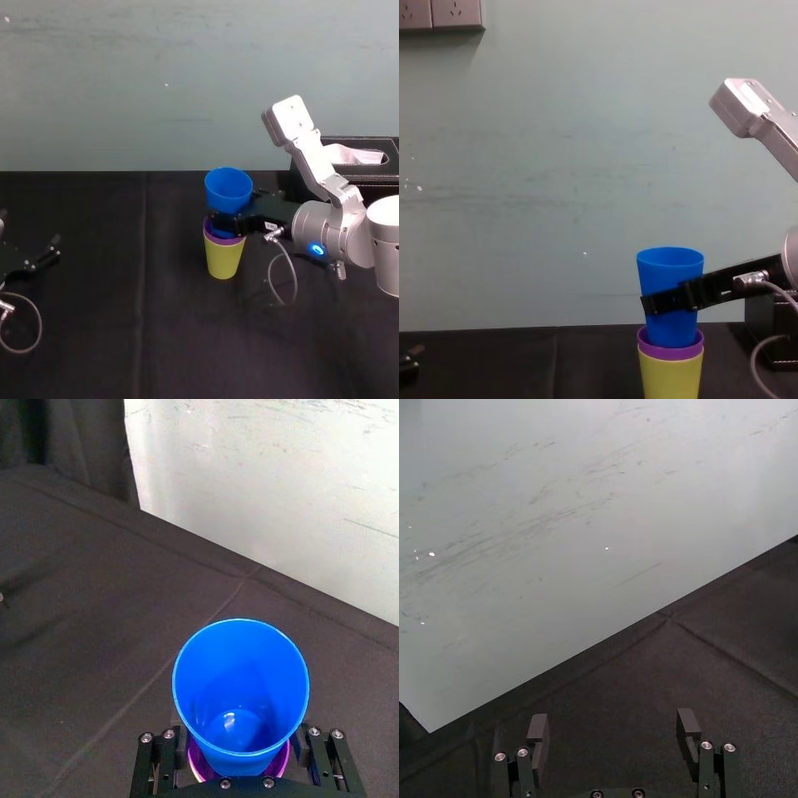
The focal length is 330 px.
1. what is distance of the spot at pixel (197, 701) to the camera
Around 0.178 metres
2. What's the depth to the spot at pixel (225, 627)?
Around 0.165 metres
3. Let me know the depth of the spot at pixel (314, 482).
Around 0.617 metres
